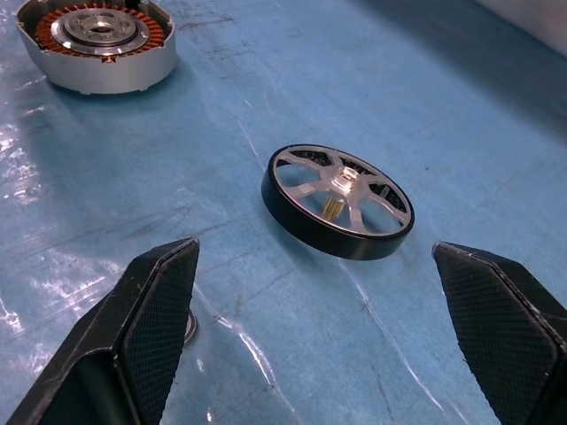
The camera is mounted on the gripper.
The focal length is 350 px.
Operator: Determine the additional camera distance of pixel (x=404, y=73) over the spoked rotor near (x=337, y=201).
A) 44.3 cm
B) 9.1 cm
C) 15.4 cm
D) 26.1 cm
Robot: C)
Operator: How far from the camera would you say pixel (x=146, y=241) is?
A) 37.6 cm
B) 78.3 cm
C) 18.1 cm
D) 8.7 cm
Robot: C)
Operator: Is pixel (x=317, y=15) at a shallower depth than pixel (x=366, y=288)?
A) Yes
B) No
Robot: B)
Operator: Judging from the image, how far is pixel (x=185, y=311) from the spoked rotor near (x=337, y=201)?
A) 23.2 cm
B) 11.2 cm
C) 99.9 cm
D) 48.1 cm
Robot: B)
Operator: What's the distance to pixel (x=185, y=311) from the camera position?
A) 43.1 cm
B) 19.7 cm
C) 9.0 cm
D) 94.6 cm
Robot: C)
